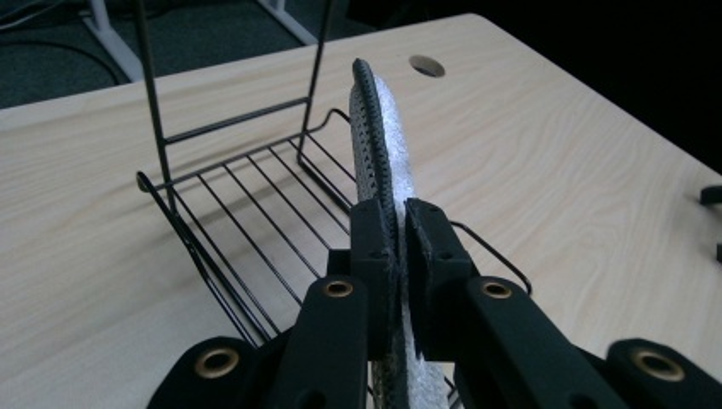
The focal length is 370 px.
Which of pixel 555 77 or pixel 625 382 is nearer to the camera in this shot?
pixel 625 382

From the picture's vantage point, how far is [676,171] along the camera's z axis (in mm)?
484

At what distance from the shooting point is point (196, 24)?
1632 mm

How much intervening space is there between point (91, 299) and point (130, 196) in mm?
72

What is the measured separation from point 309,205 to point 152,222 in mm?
106

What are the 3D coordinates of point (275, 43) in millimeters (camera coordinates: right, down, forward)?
(-400, -749, 1711)

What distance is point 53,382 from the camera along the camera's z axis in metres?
0.17

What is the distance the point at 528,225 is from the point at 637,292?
0.356ft

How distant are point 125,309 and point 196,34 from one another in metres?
1.70

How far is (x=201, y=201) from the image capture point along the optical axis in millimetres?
258

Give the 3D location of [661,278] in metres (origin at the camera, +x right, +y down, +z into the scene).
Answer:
(0.281, 0.069, 0.343)

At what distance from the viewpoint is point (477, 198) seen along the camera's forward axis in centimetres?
33.9

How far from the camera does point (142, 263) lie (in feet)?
0.72

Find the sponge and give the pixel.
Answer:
(380, 144)

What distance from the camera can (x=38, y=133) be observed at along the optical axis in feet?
0.84

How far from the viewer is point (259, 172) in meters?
0.29

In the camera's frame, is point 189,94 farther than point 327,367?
Yes

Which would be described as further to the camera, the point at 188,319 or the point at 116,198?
the point at 116,198
